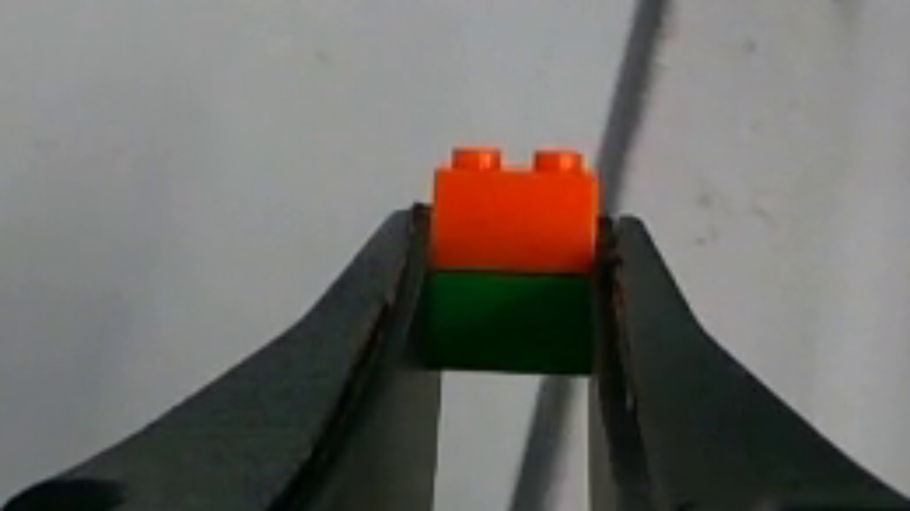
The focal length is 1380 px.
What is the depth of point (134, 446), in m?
0.085
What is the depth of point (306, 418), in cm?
8.9
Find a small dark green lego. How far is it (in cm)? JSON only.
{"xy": [488, 323], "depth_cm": 12.9}
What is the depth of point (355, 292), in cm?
11.7
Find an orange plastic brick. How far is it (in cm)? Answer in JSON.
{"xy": [502, 218], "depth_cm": 12.9}
